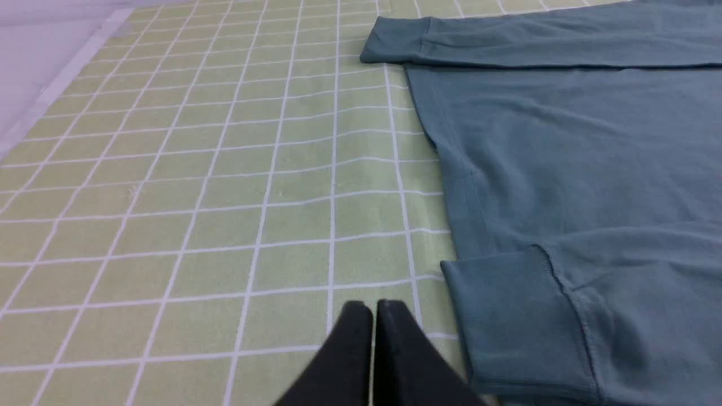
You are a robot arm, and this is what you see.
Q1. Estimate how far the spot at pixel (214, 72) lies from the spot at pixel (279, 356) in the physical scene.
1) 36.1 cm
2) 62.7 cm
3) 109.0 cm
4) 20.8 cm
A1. 1

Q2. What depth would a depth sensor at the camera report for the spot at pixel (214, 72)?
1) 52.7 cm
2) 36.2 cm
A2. 1

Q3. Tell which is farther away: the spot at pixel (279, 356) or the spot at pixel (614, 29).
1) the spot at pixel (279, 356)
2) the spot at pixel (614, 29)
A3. 2

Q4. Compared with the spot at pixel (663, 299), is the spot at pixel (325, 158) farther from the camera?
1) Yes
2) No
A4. 1

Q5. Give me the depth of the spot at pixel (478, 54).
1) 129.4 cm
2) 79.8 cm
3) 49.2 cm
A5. 3

